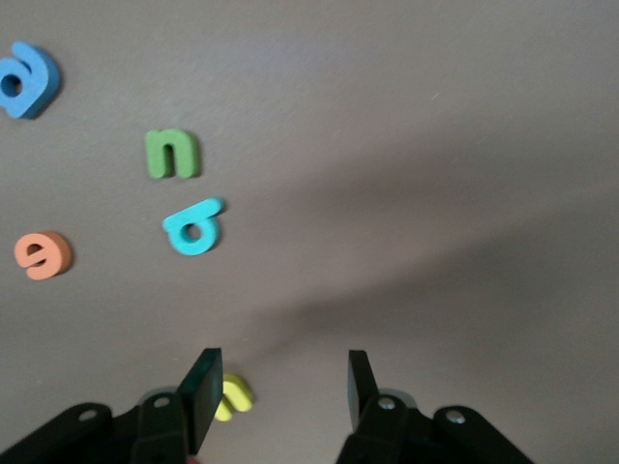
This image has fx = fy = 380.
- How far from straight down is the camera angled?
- 12 degrees.
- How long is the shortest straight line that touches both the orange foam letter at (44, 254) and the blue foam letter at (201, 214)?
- 2 inches.
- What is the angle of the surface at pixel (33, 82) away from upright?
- 88 degrees.
